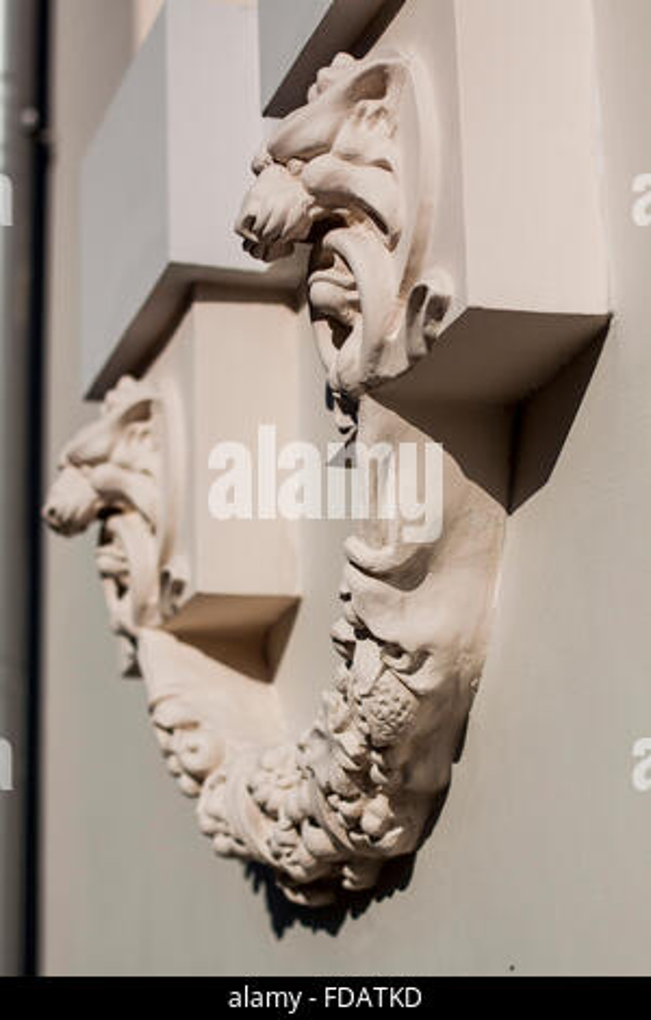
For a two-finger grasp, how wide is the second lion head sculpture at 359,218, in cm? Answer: 19.5 centimetres
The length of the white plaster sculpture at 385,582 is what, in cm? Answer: 85.0 centimetres
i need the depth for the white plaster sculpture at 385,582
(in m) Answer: 2.941 metres
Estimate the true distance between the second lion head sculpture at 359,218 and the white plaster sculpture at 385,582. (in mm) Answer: 368 millimetres
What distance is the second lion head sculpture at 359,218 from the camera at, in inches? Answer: 116.4 inches
